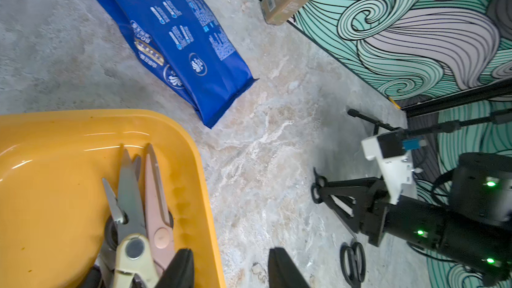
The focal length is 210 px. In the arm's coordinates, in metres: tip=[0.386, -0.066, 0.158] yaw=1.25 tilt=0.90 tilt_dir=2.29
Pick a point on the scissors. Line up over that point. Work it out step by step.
Scissors: pixel (158, 217)
Going straight down, the gripper lands at: (161, 230)
Error right in the image ≈ -0.003 m
Error up in the image ≈ 0.011 m
Image right, in the arm's axes = (cos(yaw), sin(yaw)) = (cos(1.25), sin(1.25)) = (0.315, 0.949)
Image up, in the arm's axes = (-sin(yaw), cos(yaw)) = (-0.949, 0.315)
Move = error right × image right + error up × image up = -0.003 × (0.315, 0.949) + 0.011 × (-0.949, 0.315) = (-0.011, 0.001) m
Target = tip + move = (0.386, -0.066) + (-0.011, 0.001) = (0.375, -0.065) m
Length of the move = √((-0.011)² + 0.001²) = 0.011 m
Lined up already (within 0.02 m)? 0.011 < 0.02, so yes
